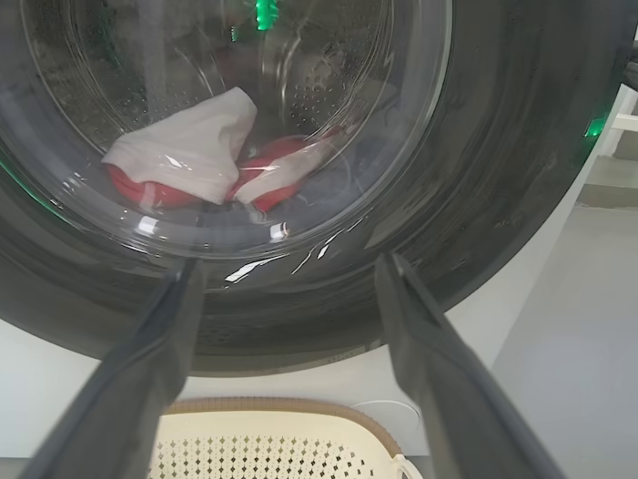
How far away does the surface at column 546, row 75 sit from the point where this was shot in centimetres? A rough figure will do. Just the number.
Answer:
26
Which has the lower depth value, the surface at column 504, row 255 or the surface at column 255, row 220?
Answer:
surface at column 504, row 255
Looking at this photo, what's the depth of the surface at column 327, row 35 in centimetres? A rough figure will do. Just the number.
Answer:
35
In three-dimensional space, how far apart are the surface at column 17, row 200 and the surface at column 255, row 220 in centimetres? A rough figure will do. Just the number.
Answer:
18
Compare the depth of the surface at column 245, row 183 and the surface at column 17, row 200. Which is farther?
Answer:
surface at column 245, row 183
